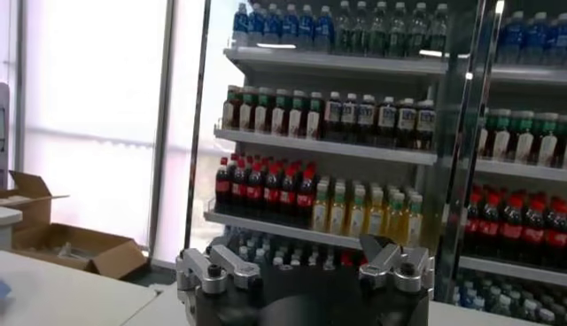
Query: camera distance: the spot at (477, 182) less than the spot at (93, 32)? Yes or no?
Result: yes
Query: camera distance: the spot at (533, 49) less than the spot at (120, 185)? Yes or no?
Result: yes
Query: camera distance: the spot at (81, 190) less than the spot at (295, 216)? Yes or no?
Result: no
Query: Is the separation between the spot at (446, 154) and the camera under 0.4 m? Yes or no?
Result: no
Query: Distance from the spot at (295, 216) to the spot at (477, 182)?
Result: 0.85 m
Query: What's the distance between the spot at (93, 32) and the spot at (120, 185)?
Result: 1.11 m
